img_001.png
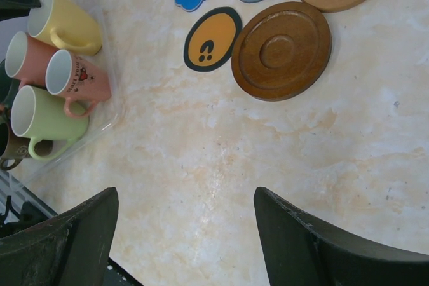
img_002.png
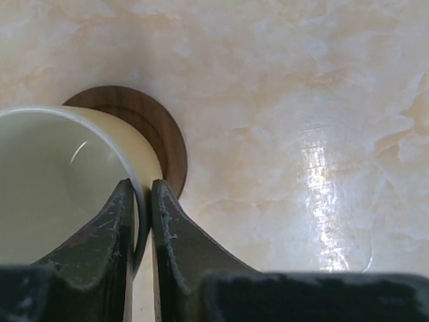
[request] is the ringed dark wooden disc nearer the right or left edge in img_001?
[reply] right
